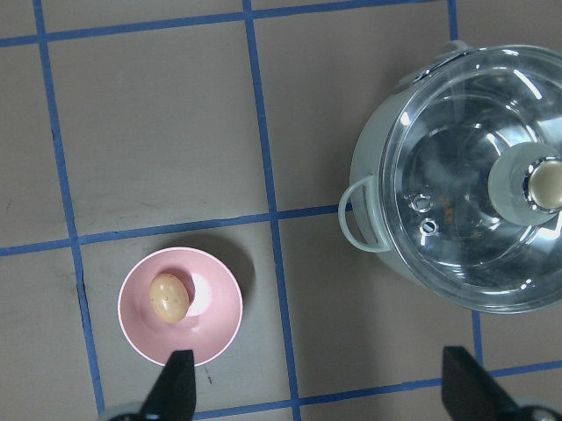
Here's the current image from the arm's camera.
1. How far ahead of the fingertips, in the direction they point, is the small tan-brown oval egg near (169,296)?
29.2 cm
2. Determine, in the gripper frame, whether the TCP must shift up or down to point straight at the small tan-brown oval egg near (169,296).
down
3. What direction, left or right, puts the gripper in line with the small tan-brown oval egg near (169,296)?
left
